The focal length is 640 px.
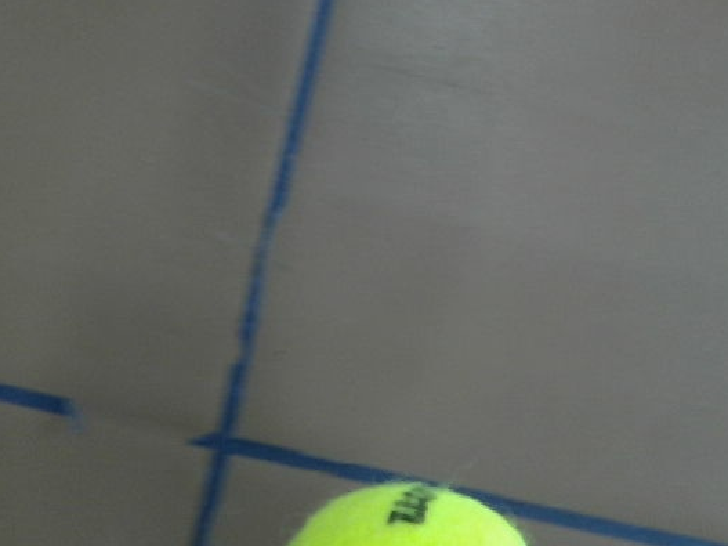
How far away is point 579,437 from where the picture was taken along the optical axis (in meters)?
0.38

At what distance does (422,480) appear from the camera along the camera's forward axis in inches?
14.70

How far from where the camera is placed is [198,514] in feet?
1.19

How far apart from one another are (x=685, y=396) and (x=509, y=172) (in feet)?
0.56

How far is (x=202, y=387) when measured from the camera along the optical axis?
36.9cm

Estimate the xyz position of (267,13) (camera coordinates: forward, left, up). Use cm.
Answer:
(39.4, 6.0, 16.2)

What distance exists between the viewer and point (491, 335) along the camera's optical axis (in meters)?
0.38

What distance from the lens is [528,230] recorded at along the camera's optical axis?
1.287 feet

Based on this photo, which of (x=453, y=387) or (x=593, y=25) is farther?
(x=593, y=25)

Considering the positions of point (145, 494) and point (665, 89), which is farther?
point (665, 89)

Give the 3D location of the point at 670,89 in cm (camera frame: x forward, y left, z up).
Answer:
(40.8, -19.5, 11.7)

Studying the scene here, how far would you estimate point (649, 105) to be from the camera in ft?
1.33

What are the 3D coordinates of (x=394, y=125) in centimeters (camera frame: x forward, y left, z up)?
(39.3, -1.9, 9.1)

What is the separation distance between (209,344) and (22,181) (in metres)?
0.15

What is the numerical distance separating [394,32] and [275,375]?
224mm

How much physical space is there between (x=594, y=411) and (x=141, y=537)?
0.27m

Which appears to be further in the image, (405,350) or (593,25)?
(593,25)

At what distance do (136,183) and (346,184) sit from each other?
126 mm

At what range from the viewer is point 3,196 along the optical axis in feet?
1.22

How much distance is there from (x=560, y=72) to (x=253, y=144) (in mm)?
198

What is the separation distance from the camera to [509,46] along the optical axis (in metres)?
0.40
